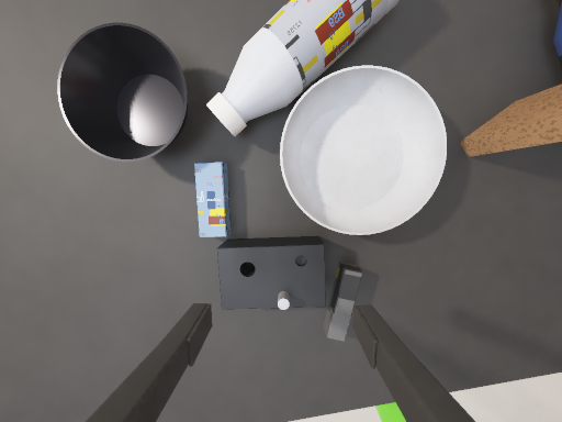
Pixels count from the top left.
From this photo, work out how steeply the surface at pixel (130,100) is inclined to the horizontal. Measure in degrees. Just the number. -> 0
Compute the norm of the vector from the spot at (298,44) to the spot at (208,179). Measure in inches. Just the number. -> 5
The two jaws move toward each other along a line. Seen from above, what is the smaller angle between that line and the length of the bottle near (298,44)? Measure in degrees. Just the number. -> 42
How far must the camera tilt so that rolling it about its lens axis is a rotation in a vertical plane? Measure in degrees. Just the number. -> 84
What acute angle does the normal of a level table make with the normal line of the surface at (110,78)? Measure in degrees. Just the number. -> 62
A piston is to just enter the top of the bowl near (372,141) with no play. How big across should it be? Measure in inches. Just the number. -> 5
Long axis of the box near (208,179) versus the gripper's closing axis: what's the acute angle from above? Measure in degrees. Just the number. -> 88
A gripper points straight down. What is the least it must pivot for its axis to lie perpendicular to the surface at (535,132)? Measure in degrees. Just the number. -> 90
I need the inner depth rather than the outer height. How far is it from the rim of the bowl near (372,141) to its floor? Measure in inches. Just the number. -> 1
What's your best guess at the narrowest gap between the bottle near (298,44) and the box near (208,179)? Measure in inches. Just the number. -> 1
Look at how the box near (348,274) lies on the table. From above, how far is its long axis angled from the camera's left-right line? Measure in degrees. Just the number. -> 78
